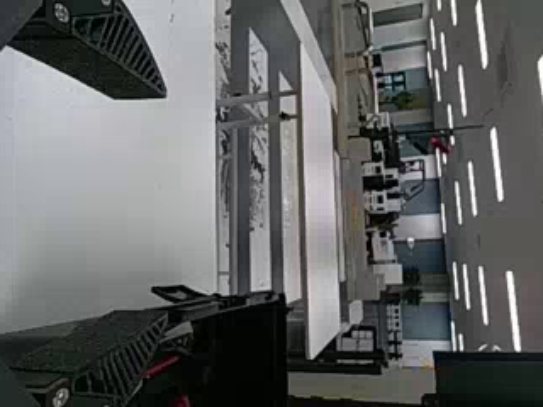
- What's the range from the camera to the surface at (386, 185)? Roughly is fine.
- 951 centimetres
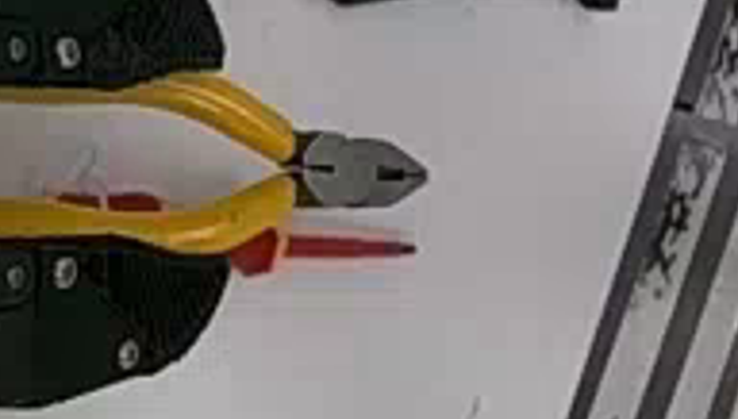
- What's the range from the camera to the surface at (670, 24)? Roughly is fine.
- 55 centimetres
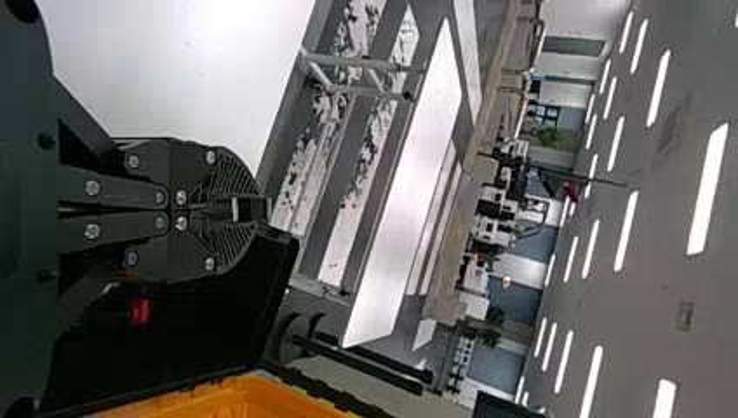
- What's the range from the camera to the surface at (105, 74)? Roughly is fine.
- 37 centimetres
